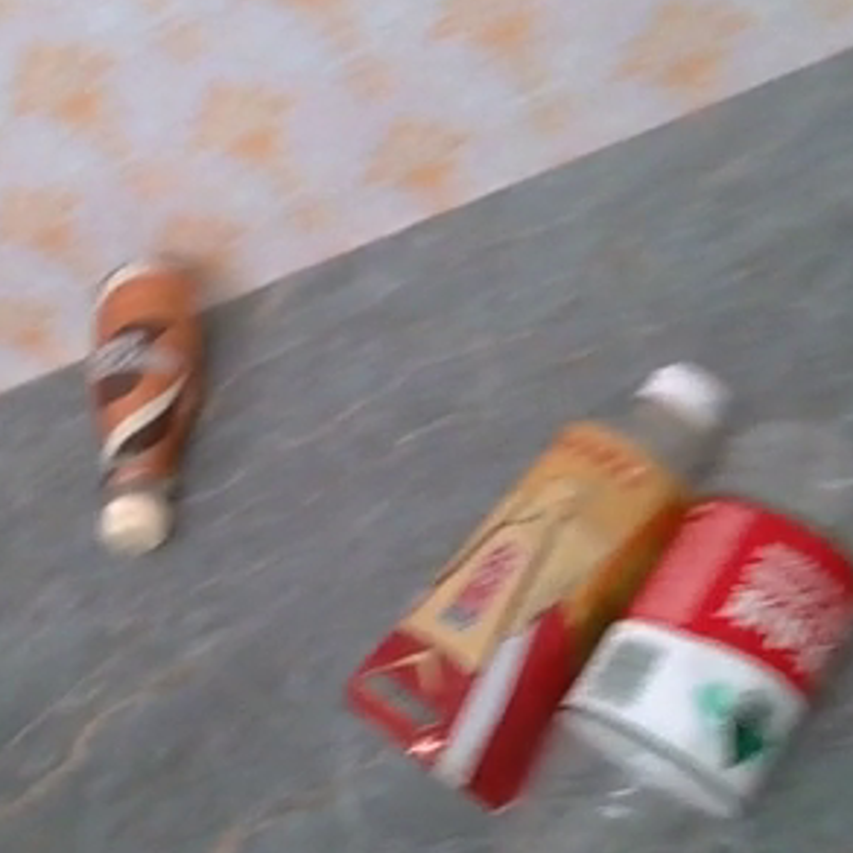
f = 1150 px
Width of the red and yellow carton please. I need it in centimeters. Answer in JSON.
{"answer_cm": 5.9}
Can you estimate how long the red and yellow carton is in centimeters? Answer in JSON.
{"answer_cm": 18.3}
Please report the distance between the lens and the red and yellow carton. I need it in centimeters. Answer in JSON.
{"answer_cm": 39.8}
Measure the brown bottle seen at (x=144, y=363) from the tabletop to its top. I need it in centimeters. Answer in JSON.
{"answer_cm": 6.1}
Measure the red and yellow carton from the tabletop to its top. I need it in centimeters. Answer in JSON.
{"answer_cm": 6.5}
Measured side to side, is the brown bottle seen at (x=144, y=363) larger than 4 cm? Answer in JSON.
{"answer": true}
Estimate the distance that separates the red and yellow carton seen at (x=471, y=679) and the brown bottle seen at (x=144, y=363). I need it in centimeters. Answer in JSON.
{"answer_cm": 30.0}
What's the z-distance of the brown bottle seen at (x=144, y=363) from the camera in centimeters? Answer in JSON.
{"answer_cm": 61.6}
